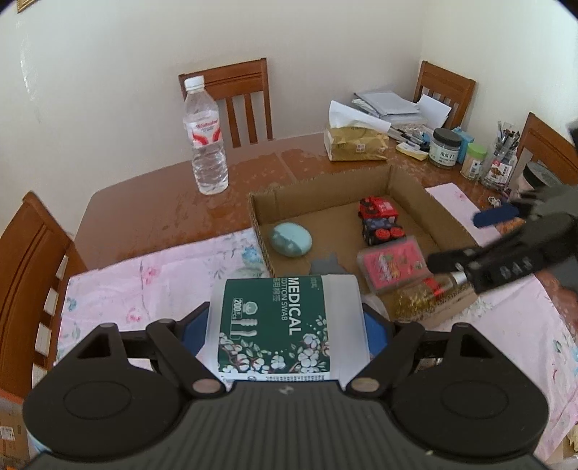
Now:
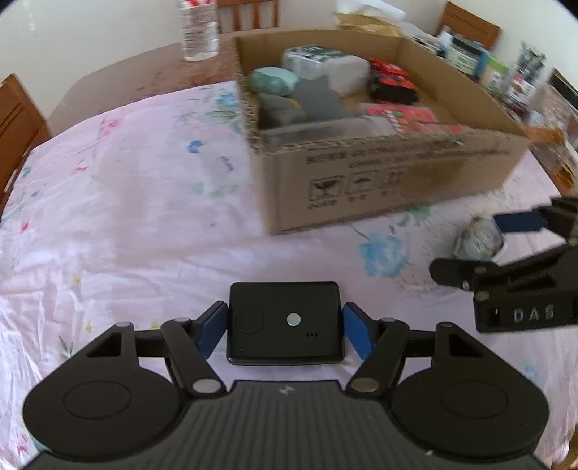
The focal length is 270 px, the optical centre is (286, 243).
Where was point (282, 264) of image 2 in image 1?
hidden
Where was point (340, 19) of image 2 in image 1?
[333, 135]
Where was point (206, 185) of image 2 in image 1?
hidden
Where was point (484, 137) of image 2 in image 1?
[450, 298]
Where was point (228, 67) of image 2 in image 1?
[242, 206]
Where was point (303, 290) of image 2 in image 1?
hidden
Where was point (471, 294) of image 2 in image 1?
hidden
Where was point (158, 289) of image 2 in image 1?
hidden
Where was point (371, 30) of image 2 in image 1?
[362, 146]
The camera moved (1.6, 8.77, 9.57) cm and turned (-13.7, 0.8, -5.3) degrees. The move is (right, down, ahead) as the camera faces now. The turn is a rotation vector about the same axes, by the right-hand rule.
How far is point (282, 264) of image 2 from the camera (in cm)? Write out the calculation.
Same point in image 1: hidden, so can't triangulate
Depth by eye ≈ 17.8 cm
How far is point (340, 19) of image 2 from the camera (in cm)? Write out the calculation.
Same point in image 1: (333, 135)
Lens distortion: too large to triangulate
Depth by eye ≈ 36.6 cm
